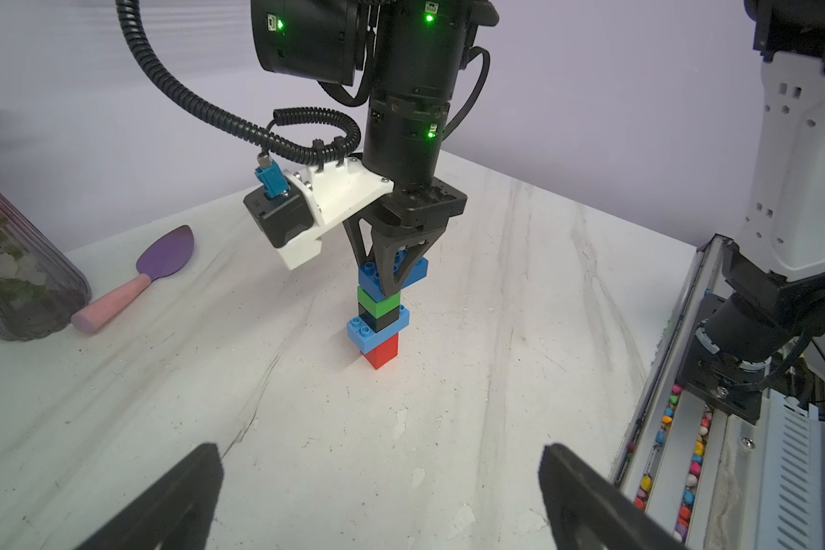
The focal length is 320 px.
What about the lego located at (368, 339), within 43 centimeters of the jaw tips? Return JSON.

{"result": true}

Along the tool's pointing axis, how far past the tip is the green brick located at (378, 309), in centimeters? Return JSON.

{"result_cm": 20.5}

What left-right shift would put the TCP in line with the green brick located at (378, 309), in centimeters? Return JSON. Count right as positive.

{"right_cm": -0.9}

